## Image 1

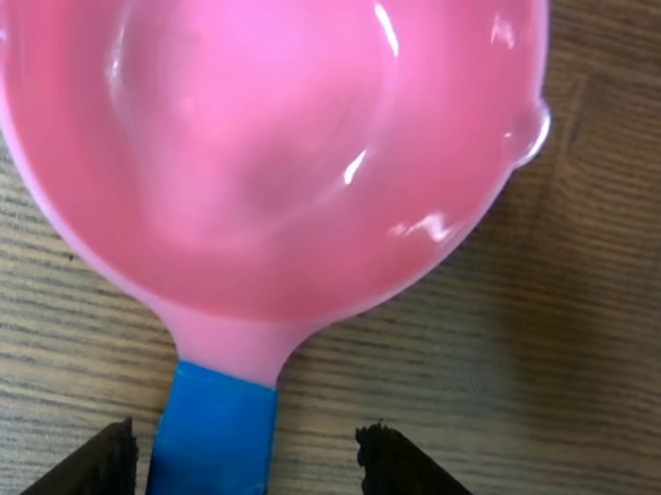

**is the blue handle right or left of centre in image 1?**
Left.

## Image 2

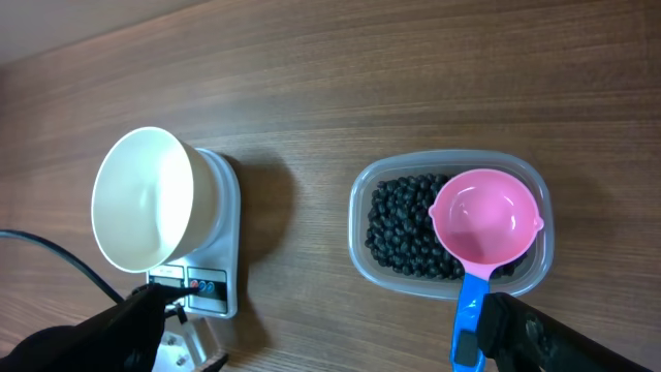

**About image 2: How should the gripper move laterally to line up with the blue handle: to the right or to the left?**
Right.

